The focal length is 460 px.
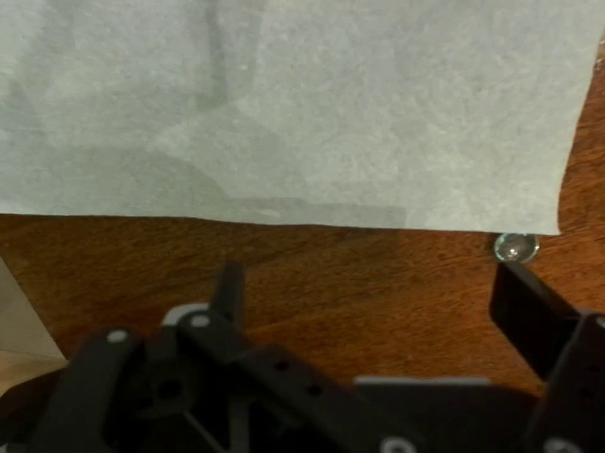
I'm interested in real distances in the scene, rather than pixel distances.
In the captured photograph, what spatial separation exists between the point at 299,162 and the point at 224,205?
4.4cm

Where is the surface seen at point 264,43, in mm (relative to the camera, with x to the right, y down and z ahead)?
(-17, -79, 198)

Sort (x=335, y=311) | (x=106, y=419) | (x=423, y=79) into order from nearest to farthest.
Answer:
(x=106, y=419) → (x=423, y=79) → (x=335, y=311)

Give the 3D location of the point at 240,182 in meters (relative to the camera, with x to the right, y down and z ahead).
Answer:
(-0.030, -0.022, 0.223)

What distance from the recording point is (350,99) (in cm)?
20.5

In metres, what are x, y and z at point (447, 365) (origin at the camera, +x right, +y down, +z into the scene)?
(0.080, 0.078, 0.262)

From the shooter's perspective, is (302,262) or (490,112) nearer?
(490,112)

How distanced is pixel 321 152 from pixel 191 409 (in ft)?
0.442

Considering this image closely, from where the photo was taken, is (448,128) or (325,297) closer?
(448,128)

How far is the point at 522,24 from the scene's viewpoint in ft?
0.628

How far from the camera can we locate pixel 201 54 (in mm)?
201

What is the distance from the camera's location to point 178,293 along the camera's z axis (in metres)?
0.253

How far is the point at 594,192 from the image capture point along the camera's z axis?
0.719 ft

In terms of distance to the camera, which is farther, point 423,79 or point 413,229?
point 413,229

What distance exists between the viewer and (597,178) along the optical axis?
21.7 cm

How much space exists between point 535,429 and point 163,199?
0.633 ft

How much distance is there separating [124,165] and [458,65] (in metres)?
0.159

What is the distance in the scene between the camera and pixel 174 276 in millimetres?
249

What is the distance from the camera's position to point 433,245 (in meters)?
0.234

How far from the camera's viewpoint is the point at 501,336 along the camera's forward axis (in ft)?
0.828

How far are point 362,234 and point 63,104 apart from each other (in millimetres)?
156

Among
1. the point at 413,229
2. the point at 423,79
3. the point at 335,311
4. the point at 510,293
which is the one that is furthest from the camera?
the point at 335,311

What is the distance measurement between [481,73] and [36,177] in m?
0.216
